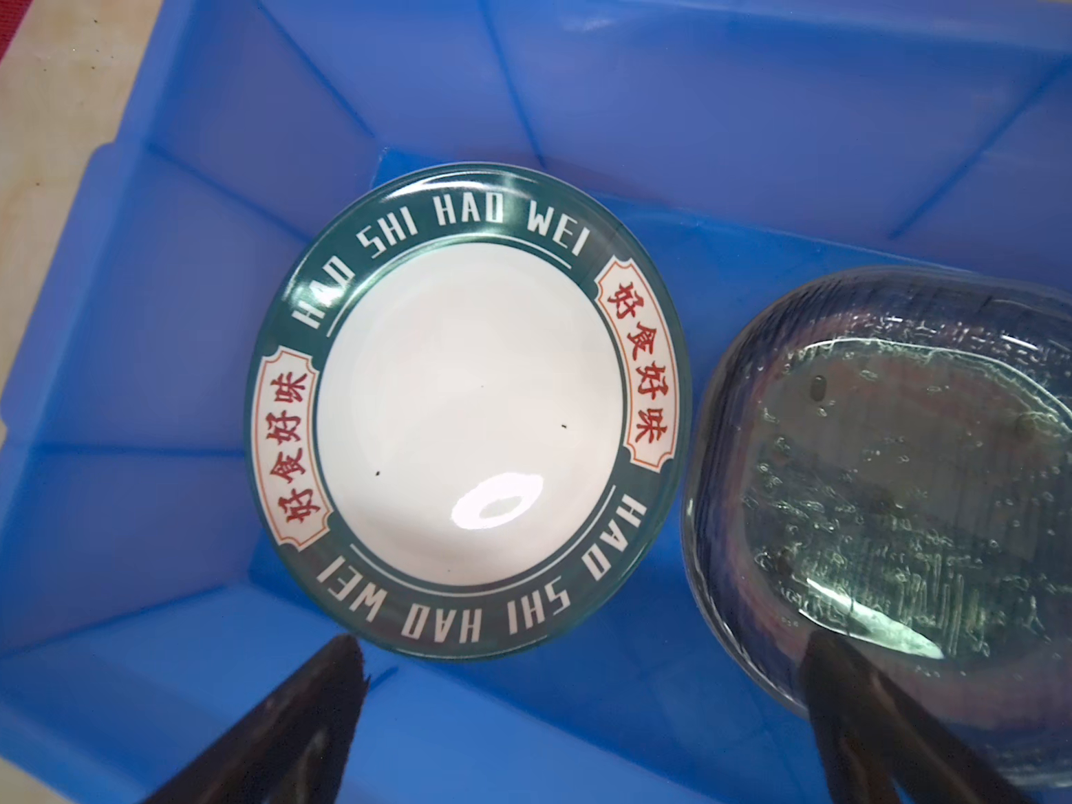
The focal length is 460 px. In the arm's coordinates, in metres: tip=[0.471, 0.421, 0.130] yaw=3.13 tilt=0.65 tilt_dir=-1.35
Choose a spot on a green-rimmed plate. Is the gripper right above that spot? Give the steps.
Green-rimmed plate: pixel (465, 421)
Going straight down, the gripper lands at: (612, 580)
Gap right in the image: about -0.063 m
Gap up in the image: about 0.056 m
Image right, in the arm's axes = (cos(yaw), sin(yaw)) = (cos(3.13), sin(3.13)) = (-1.000, 0.012)
Image up, in the arm's axes = (-sin(yaw), cos(yaw)) = (-0.012, -1.000)
Move = gap right * image right + gap up * image up = -0.063 * (-1.000, 0.012) + 0.056 * (-0.012, -1.000) = (0.062, -0.057) m
Goal = tip + move = (0.471, 0.421) + (0.062, -0.057) = (0.533, 0.364) m
Length of the move = sqrt(0.062^2 + (-0.057)^2) = 0.084 m
Lined up (within 0.02 m)? 0.084 >= 0.02, so no
